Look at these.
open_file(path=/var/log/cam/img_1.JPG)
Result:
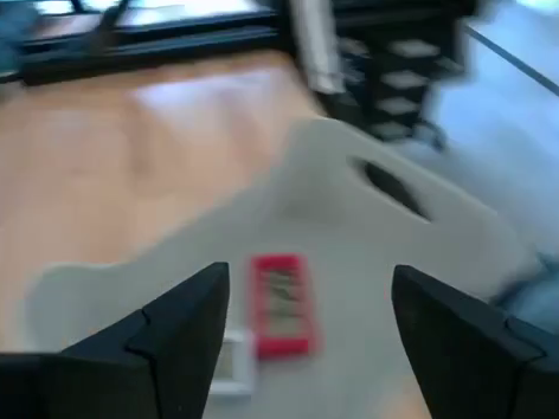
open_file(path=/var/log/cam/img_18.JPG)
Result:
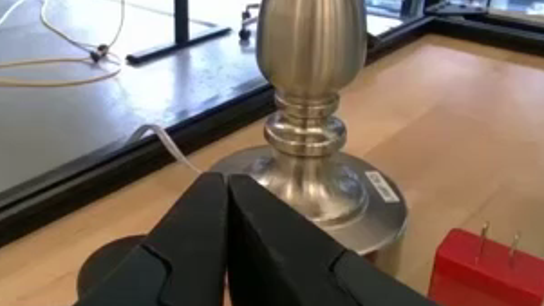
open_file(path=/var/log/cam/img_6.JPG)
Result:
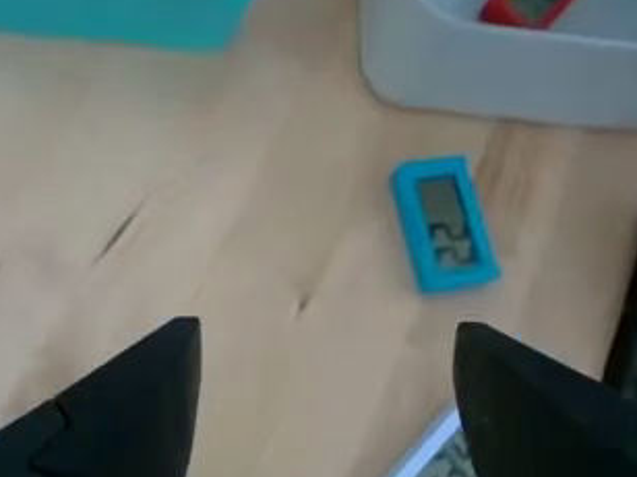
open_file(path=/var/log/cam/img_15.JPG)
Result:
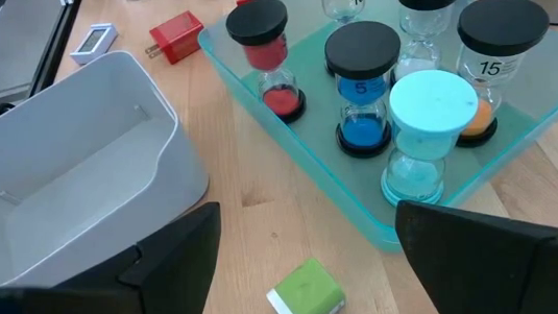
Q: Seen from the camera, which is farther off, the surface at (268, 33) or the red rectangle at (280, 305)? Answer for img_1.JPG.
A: The surface at (268, 33)
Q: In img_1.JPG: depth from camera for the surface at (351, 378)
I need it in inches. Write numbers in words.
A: Eight inches
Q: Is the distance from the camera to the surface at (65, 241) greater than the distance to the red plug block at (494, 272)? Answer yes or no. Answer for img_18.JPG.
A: Yes
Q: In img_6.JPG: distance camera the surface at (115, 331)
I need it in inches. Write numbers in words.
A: Eleven inches
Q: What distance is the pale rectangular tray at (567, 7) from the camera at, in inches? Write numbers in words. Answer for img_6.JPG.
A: Fifteen inches
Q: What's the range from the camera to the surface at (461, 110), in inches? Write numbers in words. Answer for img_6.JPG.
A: Fourteen inches
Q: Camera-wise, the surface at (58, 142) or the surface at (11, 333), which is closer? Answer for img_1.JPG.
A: The surface at (11, 333)
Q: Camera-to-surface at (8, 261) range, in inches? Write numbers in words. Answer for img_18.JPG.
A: Thirteen inches
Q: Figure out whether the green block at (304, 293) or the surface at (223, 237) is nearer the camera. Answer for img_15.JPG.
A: The green block at (304, 293)
